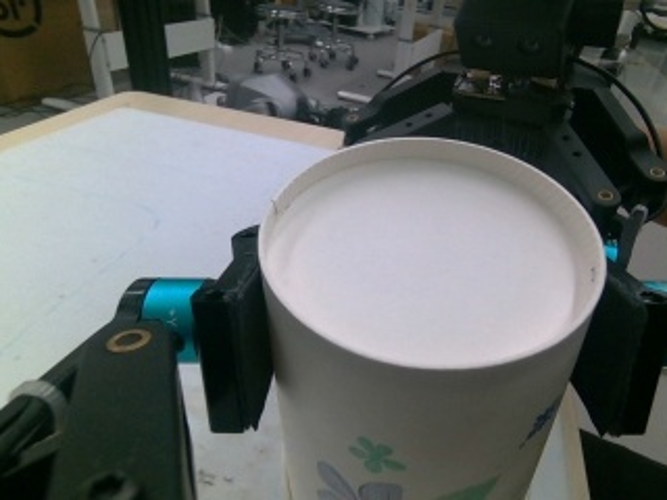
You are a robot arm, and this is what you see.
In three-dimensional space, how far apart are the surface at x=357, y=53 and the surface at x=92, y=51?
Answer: Around 2.49 m.
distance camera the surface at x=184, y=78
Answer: Roughly 2.60 m from the viewpoint.
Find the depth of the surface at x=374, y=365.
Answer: It's roughly 0.07 m from the lens.
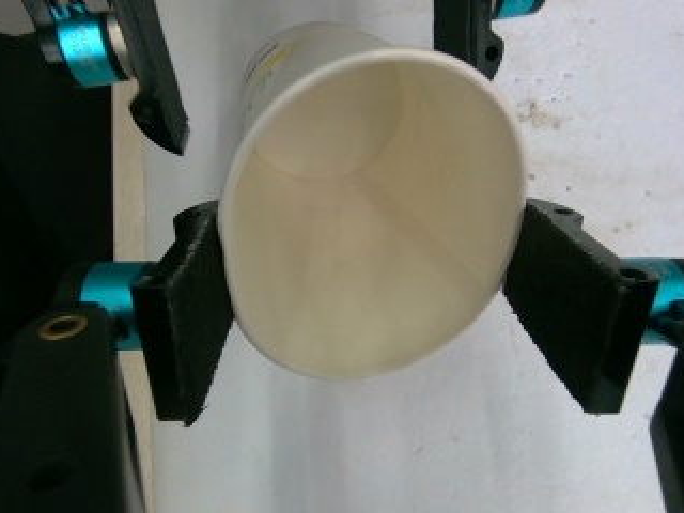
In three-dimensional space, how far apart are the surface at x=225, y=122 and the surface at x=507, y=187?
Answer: Around 0.14 m.
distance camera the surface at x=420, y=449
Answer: Roughly 0.17 m from the viewpoint.
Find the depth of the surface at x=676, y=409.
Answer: It's roughly 0.07 m from the lens.
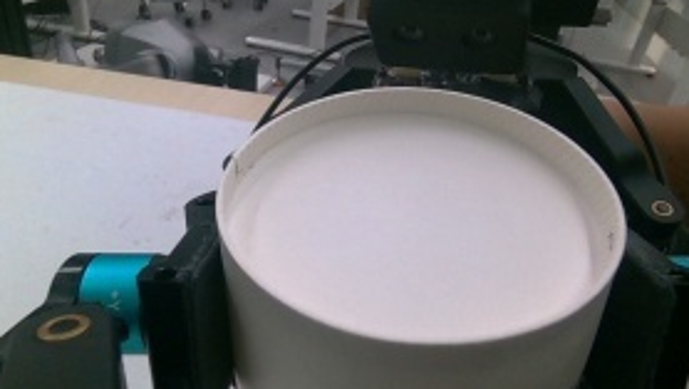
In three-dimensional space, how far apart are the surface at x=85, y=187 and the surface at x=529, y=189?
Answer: Around 0.35 m.
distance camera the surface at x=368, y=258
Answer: Roughly 0.08 m from the viewpoint.
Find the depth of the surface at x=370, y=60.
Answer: It's roughly 0.17 m from the lens.
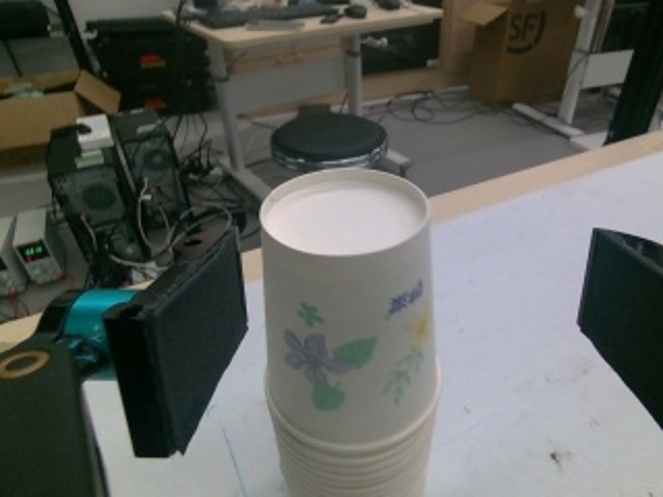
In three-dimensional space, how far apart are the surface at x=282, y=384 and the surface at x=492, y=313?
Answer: Around 0.24 m.
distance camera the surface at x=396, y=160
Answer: Roughly 1.92 m from the viewpoint.
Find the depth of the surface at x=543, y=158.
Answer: It's roughly 2.01 m from the lens.
